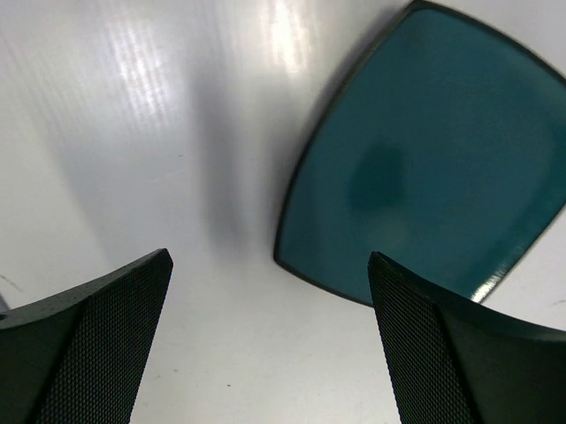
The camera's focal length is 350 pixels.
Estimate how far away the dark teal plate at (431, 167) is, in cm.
21.3
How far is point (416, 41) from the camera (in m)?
0.180
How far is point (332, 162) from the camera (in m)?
0.204
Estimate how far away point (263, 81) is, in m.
0.197
